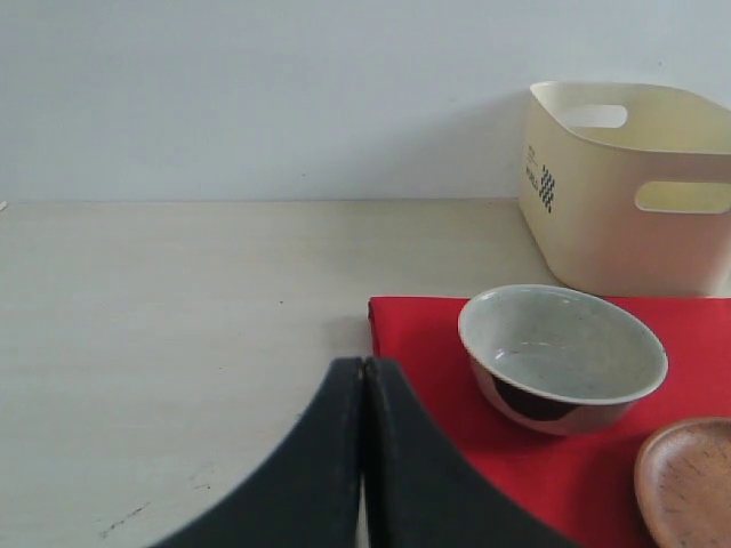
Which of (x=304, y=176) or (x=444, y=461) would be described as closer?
(x=444, y=461)

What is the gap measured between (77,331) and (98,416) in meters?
0.103

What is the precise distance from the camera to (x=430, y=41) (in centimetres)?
58.3

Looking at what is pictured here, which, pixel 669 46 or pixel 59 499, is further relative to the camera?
pixel 669 46

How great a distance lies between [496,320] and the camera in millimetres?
392

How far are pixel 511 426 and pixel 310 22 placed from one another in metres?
0.427

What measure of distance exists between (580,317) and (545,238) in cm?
17.0

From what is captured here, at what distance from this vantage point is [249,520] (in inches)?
2.45

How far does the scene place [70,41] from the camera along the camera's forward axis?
22.38 inches

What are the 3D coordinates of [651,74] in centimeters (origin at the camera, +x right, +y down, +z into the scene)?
(31.0, -18.7, 61.1)

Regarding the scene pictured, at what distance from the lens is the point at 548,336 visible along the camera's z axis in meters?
0.400

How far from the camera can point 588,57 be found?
0.598 meters

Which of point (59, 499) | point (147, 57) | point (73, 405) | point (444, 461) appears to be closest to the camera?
point (444, 461)

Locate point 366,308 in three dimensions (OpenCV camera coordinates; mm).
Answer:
(2, 52, 482)

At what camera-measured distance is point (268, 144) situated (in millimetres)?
632

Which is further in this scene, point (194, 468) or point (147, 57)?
point (147, 57)

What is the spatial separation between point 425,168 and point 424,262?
15.1cm

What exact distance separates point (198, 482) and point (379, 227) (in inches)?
13.58

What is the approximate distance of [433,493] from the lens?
0.070 metres

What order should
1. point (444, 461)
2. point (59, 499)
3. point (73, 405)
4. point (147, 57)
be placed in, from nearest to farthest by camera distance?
point (444, 461), point (59, 499), point (73, 405), point (147, 57)

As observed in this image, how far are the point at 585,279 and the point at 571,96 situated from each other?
22.2 cm

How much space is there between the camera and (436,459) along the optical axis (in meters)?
0.078

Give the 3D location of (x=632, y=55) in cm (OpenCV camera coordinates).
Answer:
(28.4, -20.4, 59.9)
